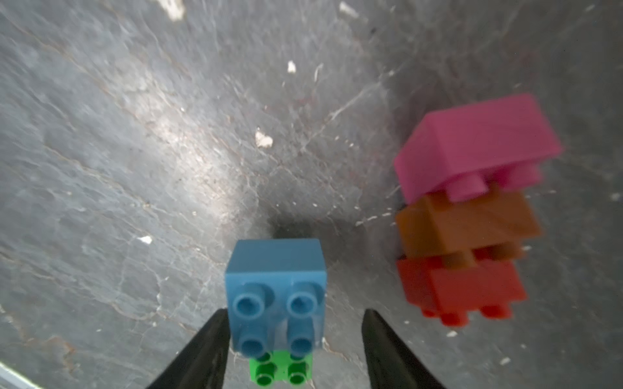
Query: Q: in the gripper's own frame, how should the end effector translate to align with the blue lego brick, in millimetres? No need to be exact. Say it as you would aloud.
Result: eight millimetres to the left, then thirty-eight millimetres up
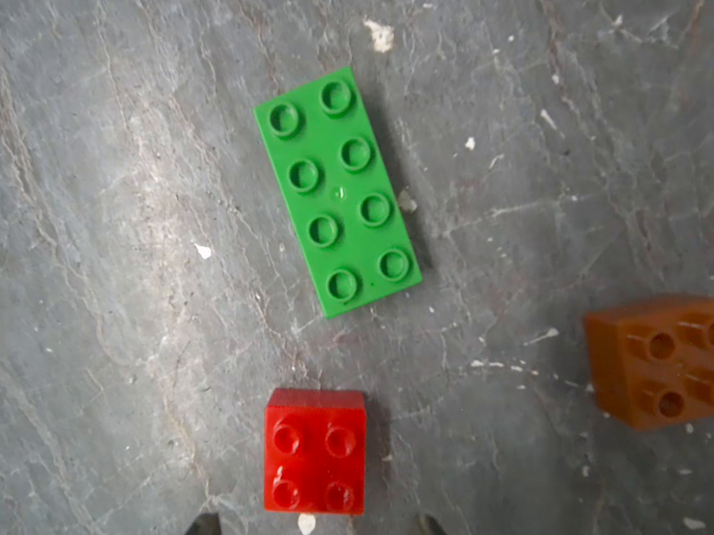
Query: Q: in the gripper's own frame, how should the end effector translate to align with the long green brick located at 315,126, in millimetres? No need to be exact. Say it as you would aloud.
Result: three millimetres to the left, then seventy-two millimetres up
